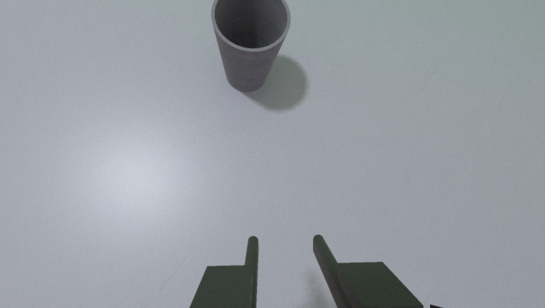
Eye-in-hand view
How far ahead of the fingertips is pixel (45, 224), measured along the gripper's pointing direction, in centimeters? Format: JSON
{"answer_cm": 17.9}
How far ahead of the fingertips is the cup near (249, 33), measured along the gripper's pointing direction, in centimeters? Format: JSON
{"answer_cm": 21.1}
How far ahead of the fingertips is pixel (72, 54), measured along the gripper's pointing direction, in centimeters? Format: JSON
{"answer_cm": 23.3}
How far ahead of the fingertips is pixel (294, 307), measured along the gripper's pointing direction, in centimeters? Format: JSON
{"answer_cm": 17.7}
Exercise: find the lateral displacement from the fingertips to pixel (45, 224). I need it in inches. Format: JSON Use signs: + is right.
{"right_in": -9.1}
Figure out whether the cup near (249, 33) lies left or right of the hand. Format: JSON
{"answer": "left"}
